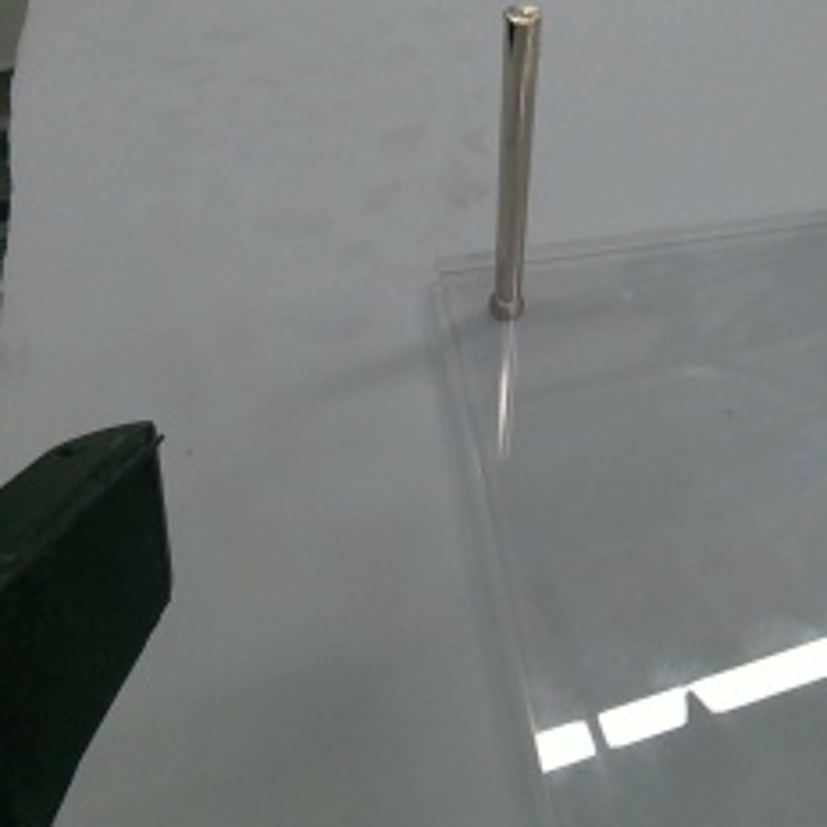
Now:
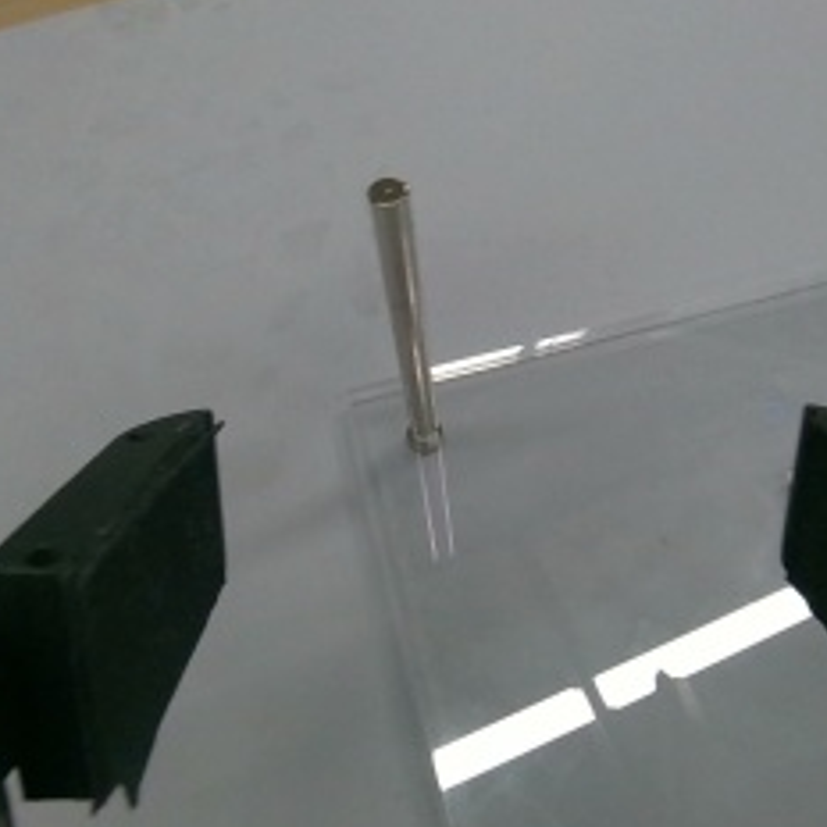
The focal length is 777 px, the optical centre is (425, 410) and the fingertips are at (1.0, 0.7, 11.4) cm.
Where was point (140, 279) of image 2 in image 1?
[242, 161]
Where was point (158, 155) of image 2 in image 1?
[268, 60]
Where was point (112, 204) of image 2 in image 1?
[221, 97]
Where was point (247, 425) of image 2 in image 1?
[338, 286]
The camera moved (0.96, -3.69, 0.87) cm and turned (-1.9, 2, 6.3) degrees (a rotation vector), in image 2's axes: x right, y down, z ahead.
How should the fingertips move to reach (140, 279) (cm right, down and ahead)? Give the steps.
In image 1: (242, 161)
Lens distortion: small
Corrected for the turn = (242, 161) rotated by (1.9, -2, -6.3) degrees = (183, 153)
Parallax in y = 153 − 279 = -126 px
Pixels from centre = 153 − 410 = -257 px
Depth = (focal length × move down − pixels from centre × move ahead) / parallax = (777 × (-3.69) − (-257) × 0.87) / (-126) = (-2867.13 − (-223.59)) / (-126) = -2643.54 / (-126) = 21.0 cm
Right of the camera = (x − centre x) × depth / focal length = (140 − 425) × 21.0 / 777 = -7.7 cm
Down from the camera = (y − centre y) × depth / focal length = (279 − 410) × 21.0 / 777 = -3.5 cm
Offset = (right, down, depth) − fingertips = (-7.7, -3.5, 21.0) − (1.0, 0.7, 11.4) = (-8.7, -4.2, 9.6) cm
Between the fingers? no
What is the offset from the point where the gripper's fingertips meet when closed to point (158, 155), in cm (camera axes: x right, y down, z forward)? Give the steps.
In image 1: (268, 60)
Lens distortion: small
Corrected for the turn = (268, 60) rotated by (1.9, -2, -6.3) degrees = (197, 47)
Parallax in y = 47 − 155 = -108 px
Pixels from centre = 47 − 410 = -363 px
Depth = (focal length × move down − pixels from centre × move ahead) / parallax = (777 × (-3.69) − (-363) × 0.87) / (-108) = (-2867.13 − (-315.81)) / (-108) = -2551.32 / (-108) = 23.6 cm
Right of the camera = (x − centre x) × depth / focal length = (158 − 425) × 23.6 / 777 = -8.1 cm
Down from the camera = (y − centre y) × depth / focal length = (155 − 410) × 23.6 / 777 = -7.7 cm
Offset = (right, down, depth) − fingertips = (-8.1, -7.7, 23.6) − (1.0, 0.7, 11.4) = (-9.1, -8.4, 12.2) cm
Between the fingers? no
